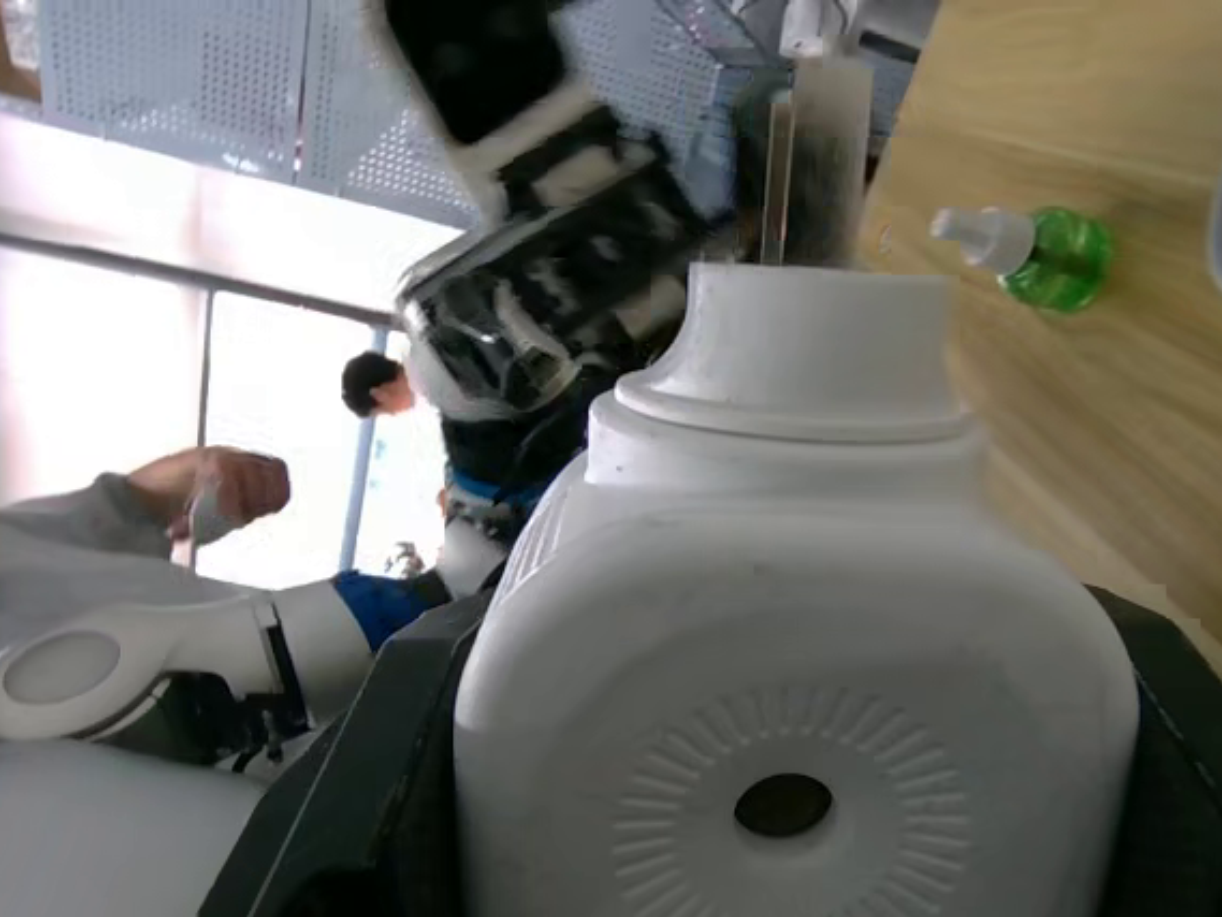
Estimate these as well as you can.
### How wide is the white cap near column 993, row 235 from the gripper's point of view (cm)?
2.6

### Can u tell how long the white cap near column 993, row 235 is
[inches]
1.8

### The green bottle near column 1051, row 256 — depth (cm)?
37.5

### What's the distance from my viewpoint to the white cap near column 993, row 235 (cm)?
37.0

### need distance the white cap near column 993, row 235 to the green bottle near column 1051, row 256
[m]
0.030

